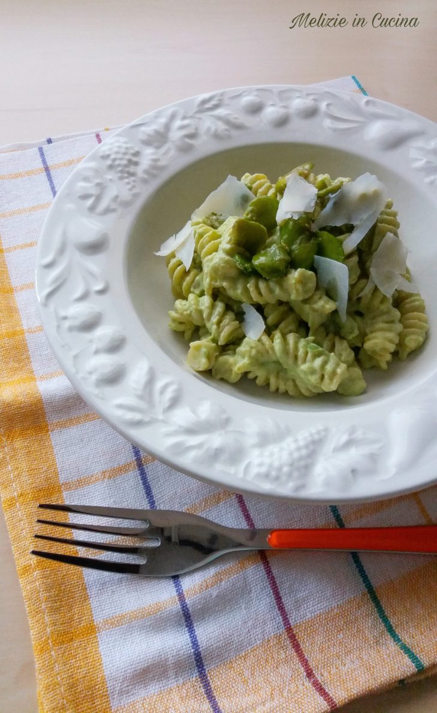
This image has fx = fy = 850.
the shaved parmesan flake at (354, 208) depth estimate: 42.9 cm.
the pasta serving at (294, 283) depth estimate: 41.5 cm.
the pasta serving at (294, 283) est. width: 13.6 cm.
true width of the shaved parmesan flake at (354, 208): 2.4 cm.
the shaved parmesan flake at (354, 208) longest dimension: 4.0 cm.
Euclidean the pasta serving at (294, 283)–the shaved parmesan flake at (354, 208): 5.2 cm.
